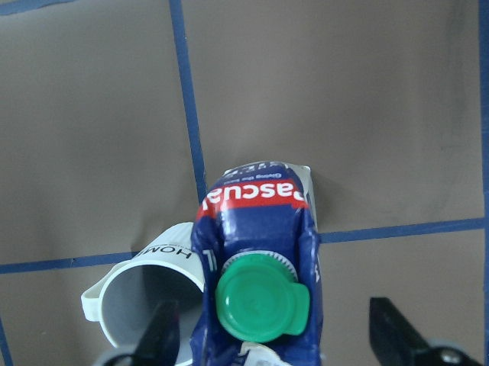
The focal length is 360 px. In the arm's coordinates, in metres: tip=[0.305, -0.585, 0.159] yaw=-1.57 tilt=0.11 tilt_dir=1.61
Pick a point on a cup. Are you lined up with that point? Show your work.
Cup: pixel (118, 300)
Where the gripper would land: (272, 310)
Gap right in the picture: about -0.114 m
Gap up in the picture: about -0.036 m (measured parallel to the ground, though from here the point appears above the landing spot)
Picture right, in the arm's axes = (cos(yaw), sin(yaw)) = (cos(-1.57), sin(-1.57)) = (0.001, -1.000)
Picture up, in the arm's axes = (-sin(yaw), cos(yaw)) = (1.000, 0.001)
Move = gap right * picture right + gap up * picture up = -0.114 * (0.001, -1.000) + (-0.036) * (1.000, 0.001) = (-0.036, 0.114) m
Goal = tip + move = (0.305, -0.585) + (-0.036, 0.114) = (0.269, -0.471) m
Distance to move = sqrt((-0.036)^2 + 0.114^2) = 0.120 m
Lined up (within 0.02 m)? 0.120 >= 0.02, so no
